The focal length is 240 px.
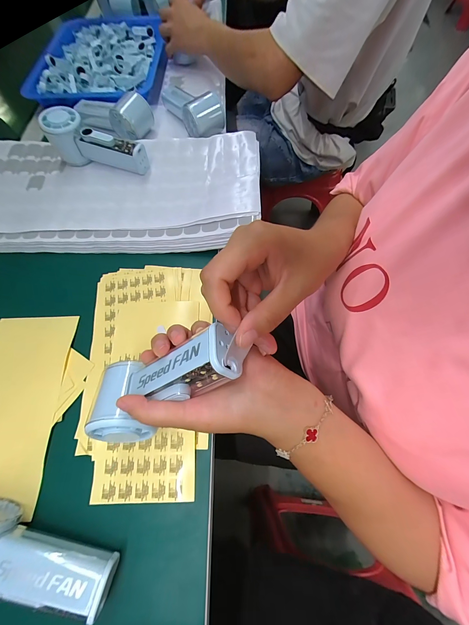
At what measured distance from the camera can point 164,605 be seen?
21.3cm

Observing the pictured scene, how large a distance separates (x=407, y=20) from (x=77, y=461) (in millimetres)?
791

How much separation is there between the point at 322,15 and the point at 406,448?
50.9cm

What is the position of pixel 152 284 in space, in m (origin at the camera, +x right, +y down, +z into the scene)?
(-0.113, -0.038, 0.334)

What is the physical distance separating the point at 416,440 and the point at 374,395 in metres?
0.041

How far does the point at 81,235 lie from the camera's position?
0.353 m

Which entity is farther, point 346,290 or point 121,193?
point 121,193

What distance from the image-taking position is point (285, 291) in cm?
16.6

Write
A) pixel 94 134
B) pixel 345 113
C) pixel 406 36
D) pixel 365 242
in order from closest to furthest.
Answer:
1. pixel 365 242
2. pixel 94 134
3. pixel 406 36
4. pixel 345 113

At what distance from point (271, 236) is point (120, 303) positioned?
0.247m

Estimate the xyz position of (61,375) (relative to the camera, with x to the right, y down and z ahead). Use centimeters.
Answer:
(-20.8, 7.6, 29.3)

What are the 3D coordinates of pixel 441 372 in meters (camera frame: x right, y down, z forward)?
(0.148, 0.043, 0.174)

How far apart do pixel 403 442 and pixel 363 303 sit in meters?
0.111

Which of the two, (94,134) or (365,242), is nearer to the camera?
(365,242)

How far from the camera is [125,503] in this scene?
9.60 inches

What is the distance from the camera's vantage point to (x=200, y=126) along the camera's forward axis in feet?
1.386

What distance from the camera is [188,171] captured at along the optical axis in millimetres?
392

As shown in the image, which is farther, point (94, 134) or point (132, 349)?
point (94, 134)

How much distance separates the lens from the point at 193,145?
41.8cm

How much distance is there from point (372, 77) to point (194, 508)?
0.739 m

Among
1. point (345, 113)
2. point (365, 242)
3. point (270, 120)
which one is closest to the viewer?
point (365, 242)

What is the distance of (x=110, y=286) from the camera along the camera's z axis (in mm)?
336

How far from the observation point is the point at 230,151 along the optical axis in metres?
0.397
